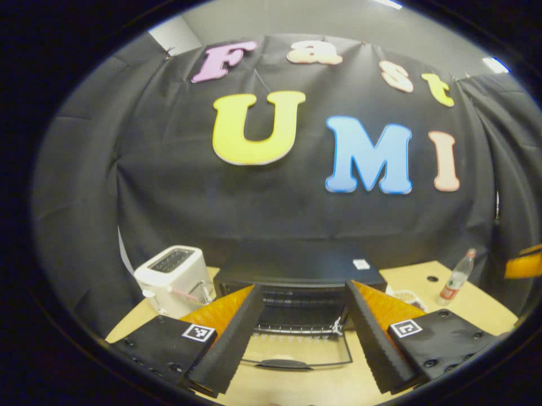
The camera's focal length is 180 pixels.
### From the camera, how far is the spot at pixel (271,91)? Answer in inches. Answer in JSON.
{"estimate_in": 22.6}

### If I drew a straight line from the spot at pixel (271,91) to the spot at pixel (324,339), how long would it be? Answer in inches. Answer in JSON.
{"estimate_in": 36.2}

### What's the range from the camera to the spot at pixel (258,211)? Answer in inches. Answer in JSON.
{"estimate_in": 25.0}

